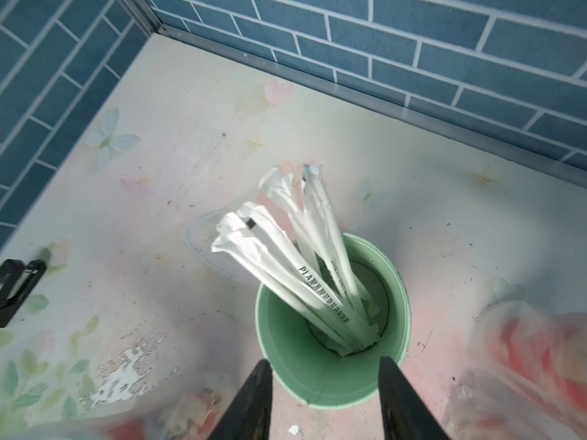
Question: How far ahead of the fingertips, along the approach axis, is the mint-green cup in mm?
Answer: 41 millimetres

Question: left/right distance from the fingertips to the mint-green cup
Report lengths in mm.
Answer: right by 7 millimetres

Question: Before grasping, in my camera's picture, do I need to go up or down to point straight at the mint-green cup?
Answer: down

